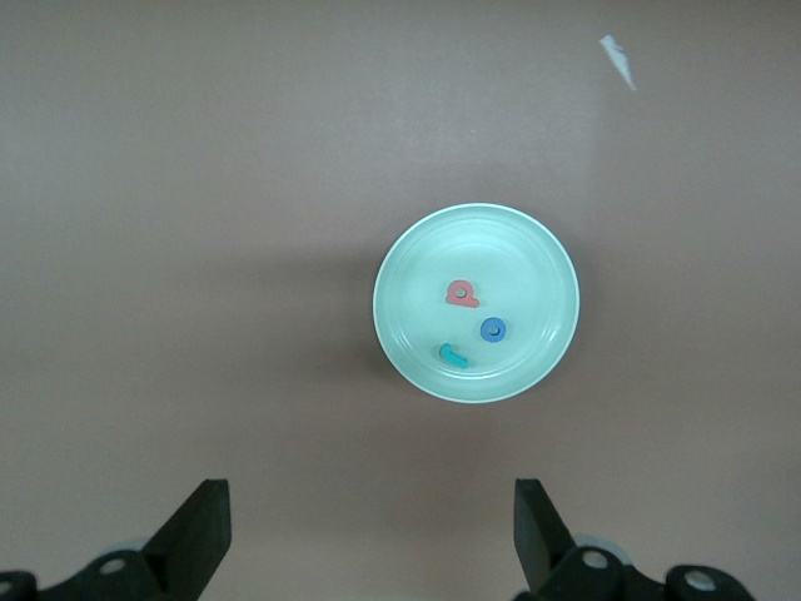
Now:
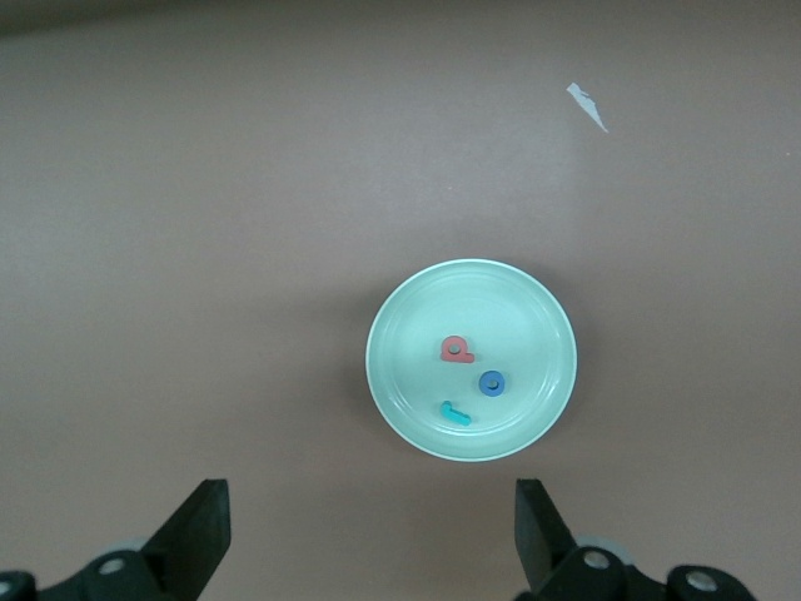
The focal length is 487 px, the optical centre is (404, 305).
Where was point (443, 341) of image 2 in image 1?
[450, 284]
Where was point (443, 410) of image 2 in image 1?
[443, 352]
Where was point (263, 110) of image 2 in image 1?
[288, 27]
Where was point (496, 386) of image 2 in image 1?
[497, 332]
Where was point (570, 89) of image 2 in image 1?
[603, 41]
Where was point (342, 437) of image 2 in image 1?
[340, 371]
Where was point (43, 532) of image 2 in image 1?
[27, 445]
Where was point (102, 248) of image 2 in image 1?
[103, 158]
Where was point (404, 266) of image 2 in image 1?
[419, 205]
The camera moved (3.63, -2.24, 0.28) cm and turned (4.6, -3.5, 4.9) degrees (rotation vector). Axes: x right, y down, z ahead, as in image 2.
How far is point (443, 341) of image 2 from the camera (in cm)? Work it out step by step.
In image 1: (450, 284)
Lens distortion: small
Without the rotation = (450, 284) rotated by (-4.6, 3.5, -4.9) degrees = (480, 318)
Parallax in x = 480 - 443 = 37 px
Pixels from centre = 480 - 404 = 76 px
Depth = (focal length * move right - pixels from centre * move ahead) / parallax = (487 * 3.63 - 76 * 0.28) / 37 = (1767.81 - 21.28) / 37 = 1746.53 / 37 = 47.2 cm
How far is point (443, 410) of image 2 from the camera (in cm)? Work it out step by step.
In image 1: (443, 352)
Lens distortion: small
Without the rotation = (443, 352) rotated by (-4.6, 3.5, -4.9) degrees = (479, 387)
Parallax in x = 479 - 443 = 36 px
Pixels from centre = 479 - 404 = 75 px
Depth = (focal length * move right - pixels from centre * move ahead) / parallax = (487 * 3.63 - 75 * 0.28) / 36 = (1767.81 - 21) / 36 = 1746.81 / 36 = 48.5 cm
